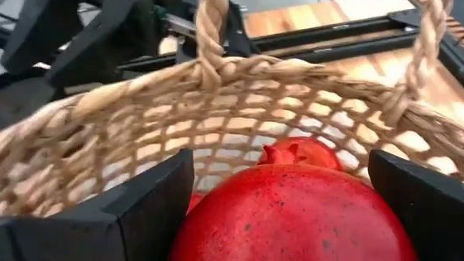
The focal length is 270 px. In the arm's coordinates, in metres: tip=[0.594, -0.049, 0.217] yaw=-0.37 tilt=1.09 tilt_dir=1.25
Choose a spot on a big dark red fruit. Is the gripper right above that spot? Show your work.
Big dark red fruit: pixel (290, 211)
Going straight down, the gripper lands: below the image
Error right in the image ≈ 0.000 m
Error up in the image ≈ -0.031 m (measured in the arm's xy plane; from this camera angle, the point appears above the landing spot)
Image right, in the arm's axes = (cos(yaw), sin(yaw)) = (cos(-0.37), sin(-0.37)) = (0.932, -0.362)
Image up, in the arm's axes = (-sin(yaw), cos(yaw)) = (0.362, 0.932)
Move = error right · image right + error up · image up = 0.000 · (0.932, -0.362) + (-0.031) · (0.362, 0.932) = (-0.011, -0.029) m
Target = tip + move = (0.594, -0.049) + (-0.011, -0.029) = (0.583, -0.078) m
Distance to move = √((-0.011)² + (-0.029)²) = 0.031 m
Lined up (within 0.02 m)? 0.031 ≥ 0.02, so no
